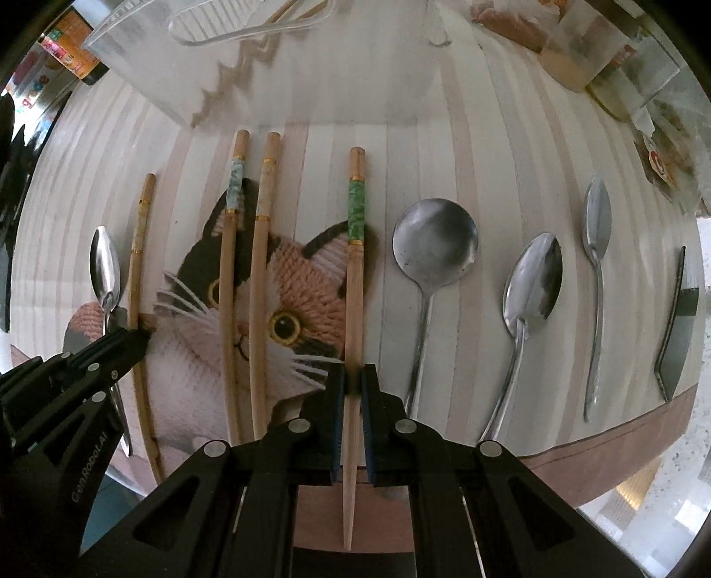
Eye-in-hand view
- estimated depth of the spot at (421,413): 133 mm
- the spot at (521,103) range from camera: 136 mm
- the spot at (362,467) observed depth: 132 mm
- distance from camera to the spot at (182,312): 136 mm
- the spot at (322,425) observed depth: 80 mm
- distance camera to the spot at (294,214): 137 mm
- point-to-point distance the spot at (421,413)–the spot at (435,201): 111 mm
